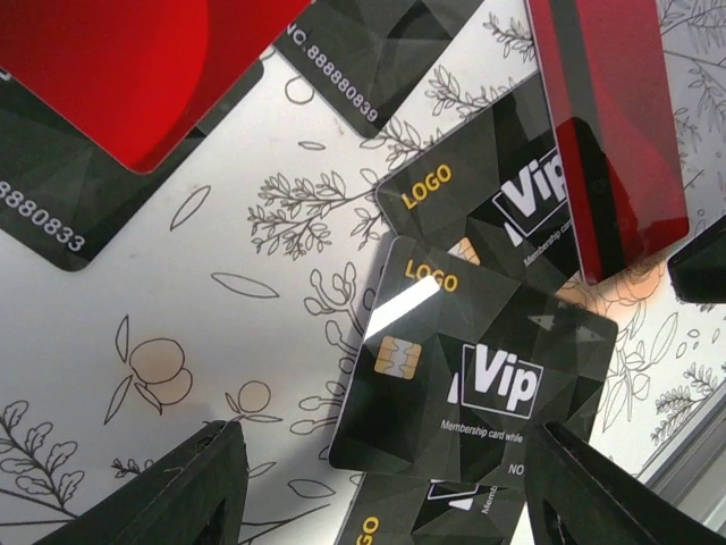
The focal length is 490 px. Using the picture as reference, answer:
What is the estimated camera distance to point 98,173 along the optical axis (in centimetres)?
8.7

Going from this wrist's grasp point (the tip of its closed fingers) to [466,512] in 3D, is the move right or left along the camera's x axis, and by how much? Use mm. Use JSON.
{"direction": "right", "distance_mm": 22}

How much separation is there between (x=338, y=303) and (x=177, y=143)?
0.046 metres

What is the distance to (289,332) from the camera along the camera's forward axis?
0.342ft

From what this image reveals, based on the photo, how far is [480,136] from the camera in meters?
0.123

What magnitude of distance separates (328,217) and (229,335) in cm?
3.2

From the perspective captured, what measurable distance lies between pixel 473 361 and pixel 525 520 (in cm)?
5.3

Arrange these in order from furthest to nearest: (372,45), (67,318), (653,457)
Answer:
(653,457), (372,45), (67,318)

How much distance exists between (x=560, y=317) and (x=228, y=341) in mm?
92

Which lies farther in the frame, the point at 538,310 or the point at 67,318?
the point at 538,310

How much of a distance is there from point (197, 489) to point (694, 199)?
0.579ft

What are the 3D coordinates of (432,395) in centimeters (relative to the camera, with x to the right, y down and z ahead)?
(1.7, 3.0, 12.0)

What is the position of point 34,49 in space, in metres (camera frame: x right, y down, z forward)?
(-0.054, -0.037, 0.082)

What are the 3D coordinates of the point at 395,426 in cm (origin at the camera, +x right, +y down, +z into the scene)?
(0.8, 3.6, 11.5)

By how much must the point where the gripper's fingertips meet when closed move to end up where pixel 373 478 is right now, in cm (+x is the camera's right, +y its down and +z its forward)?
(-0.2, 1.4, 2.0)

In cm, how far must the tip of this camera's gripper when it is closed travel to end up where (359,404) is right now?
1.7

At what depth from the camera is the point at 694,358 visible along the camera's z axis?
0.559 ft

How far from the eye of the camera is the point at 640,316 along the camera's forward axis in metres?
0.156

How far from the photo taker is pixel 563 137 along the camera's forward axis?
135 millimetres

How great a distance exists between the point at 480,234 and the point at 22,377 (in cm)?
10.0

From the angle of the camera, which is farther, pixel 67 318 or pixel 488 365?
pixel 488 365

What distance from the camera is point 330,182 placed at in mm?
106

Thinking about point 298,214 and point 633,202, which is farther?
point 633,202

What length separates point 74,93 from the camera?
0.085m

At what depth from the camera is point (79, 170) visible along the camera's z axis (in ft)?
0.282

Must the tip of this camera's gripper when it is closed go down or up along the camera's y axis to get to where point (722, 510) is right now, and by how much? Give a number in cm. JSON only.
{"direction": "down", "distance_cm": 5.6}

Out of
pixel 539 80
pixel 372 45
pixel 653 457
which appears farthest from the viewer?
pixel 653 457
